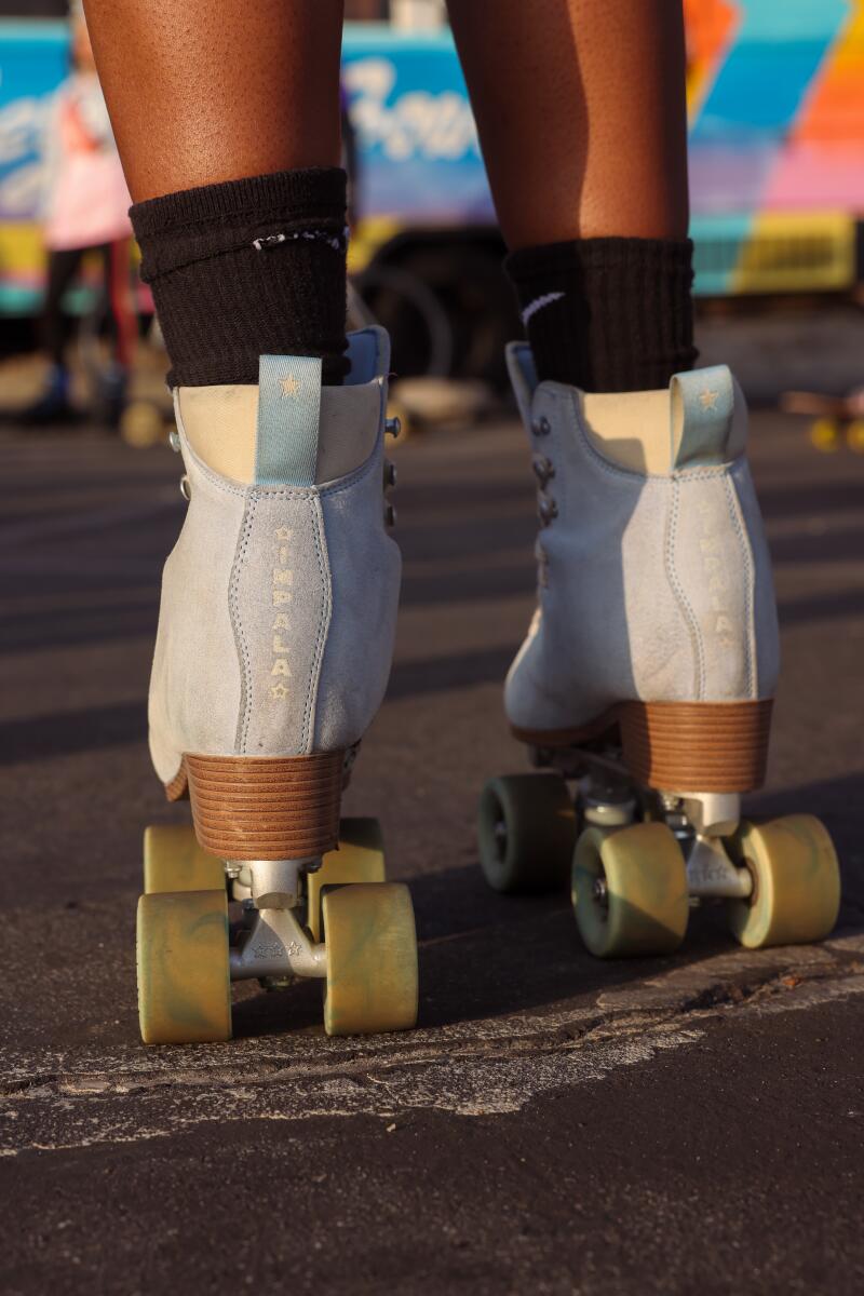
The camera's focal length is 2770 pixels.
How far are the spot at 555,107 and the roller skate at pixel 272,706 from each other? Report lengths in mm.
295
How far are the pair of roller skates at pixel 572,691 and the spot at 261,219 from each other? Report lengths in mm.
263
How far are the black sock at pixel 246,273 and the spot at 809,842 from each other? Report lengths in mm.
325
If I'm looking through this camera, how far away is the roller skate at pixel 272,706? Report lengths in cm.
102.5
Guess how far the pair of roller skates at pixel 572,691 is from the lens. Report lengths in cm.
117.9
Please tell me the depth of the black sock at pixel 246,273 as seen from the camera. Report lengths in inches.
40.9
